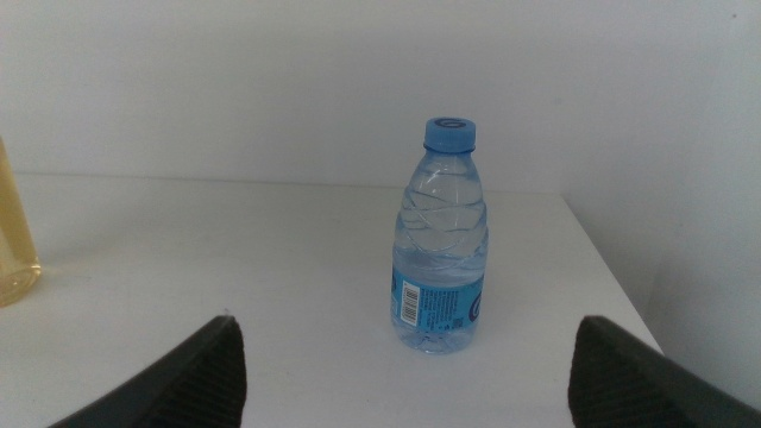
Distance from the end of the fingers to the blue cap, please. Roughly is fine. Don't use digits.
two hundred twenty-eight millimetres
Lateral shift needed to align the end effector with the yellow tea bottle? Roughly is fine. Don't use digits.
two hundred ninety-four millimetres to the left
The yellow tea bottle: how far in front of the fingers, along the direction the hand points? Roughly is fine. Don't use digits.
two hundred eighty-six millimetres
